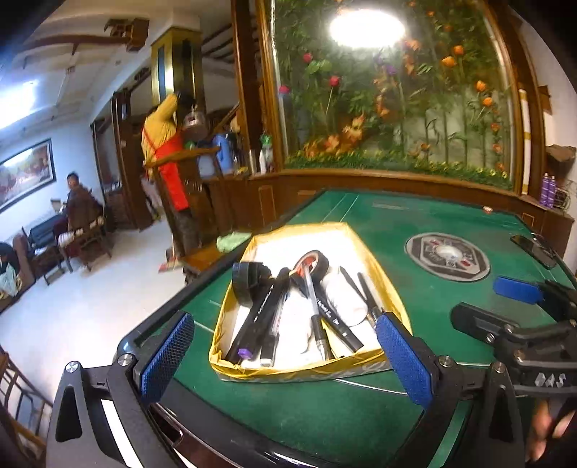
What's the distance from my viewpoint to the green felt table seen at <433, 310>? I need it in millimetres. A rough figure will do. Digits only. 241
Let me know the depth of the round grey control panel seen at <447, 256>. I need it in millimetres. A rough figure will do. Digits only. 343
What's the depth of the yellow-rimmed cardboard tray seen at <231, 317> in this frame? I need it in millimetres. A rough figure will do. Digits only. 262
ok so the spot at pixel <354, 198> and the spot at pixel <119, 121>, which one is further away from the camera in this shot spot at pixel <119, 121>
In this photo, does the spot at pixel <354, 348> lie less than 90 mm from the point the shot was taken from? no
